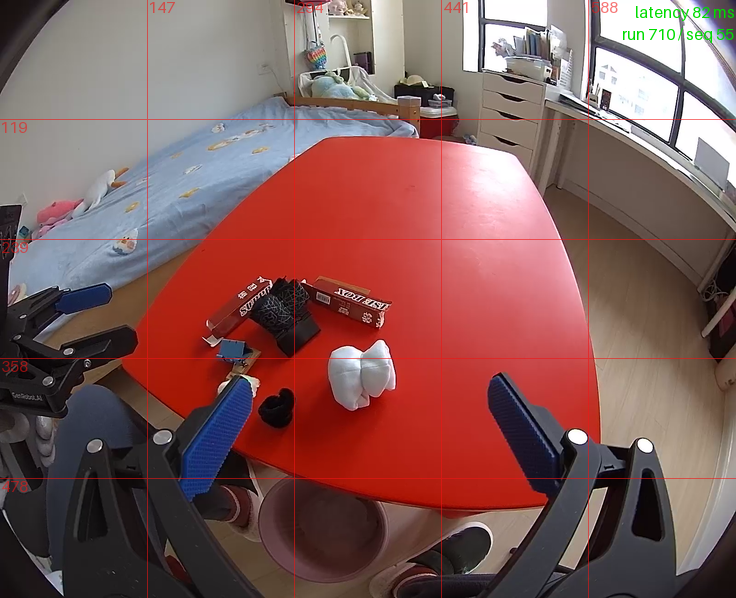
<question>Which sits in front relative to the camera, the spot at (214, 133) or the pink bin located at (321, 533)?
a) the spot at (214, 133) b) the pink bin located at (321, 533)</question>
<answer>b</answer>
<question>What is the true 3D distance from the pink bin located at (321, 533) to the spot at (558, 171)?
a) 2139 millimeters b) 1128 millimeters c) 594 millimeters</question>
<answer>a</answer>
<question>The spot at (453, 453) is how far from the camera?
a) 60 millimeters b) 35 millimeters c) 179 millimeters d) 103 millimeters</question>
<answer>c</answer>
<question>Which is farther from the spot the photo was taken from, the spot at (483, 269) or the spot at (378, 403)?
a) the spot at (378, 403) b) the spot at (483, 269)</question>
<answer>b</answer>
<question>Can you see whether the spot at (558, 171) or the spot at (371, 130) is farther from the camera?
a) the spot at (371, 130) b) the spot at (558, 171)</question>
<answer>b</answer>
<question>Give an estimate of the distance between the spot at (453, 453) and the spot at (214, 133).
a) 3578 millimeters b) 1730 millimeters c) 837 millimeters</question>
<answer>b</answer>
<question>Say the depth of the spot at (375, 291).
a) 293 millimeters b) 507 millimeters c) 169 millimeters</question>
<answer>a</answer>
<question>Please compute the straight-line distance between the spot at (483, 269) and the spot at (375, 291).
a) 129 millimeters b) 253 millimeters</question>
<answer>a</answer>
